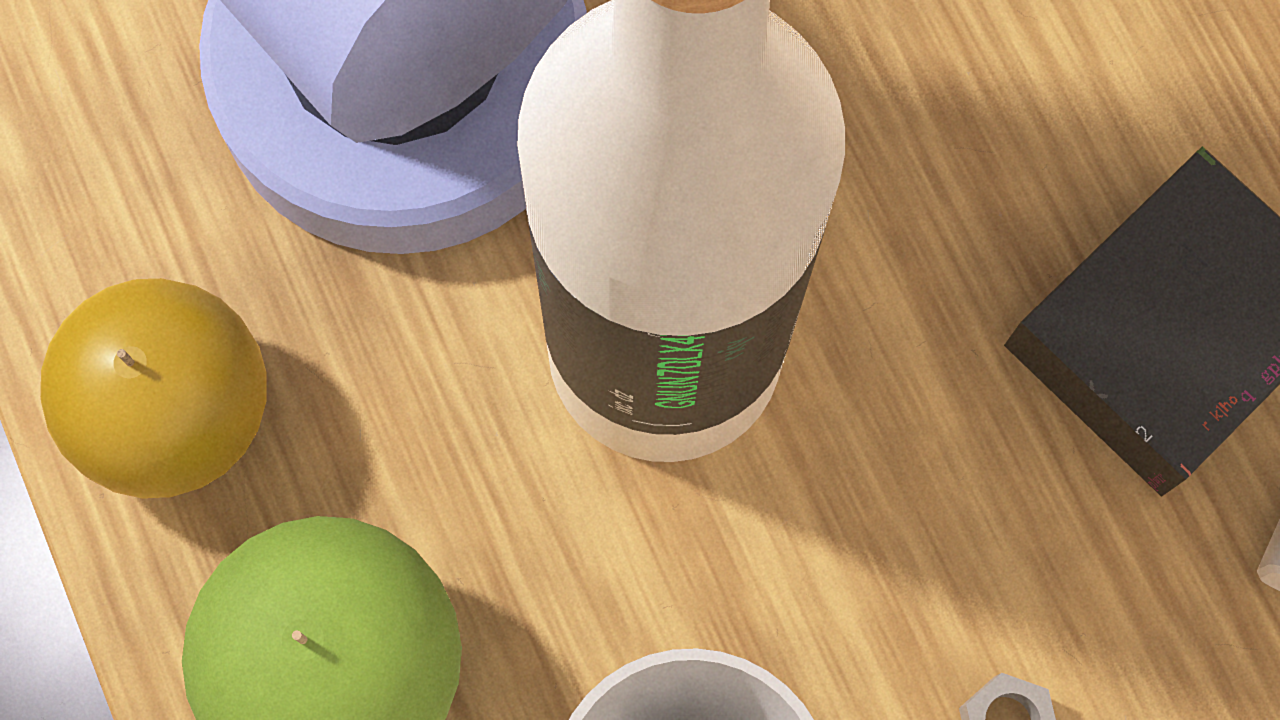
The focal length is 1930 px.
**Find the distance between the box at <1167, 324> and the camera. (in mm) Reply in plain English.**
Depth: 600 mm.

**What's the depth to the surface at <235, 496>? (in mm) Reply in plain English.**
Roughly 614 mm.

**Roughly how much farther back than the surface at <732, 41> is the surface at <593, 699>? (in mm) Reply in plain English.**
About 148 mm.

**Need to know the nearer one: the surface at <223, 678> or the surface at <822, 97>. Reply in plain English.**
The surface at <822, 97> is in front.

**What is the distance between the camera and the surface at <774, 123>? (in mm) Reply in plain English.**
Looks like 409 mm.

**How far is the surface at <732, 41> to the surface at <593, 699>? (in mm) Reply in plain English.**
Around 214 mm, point to point.

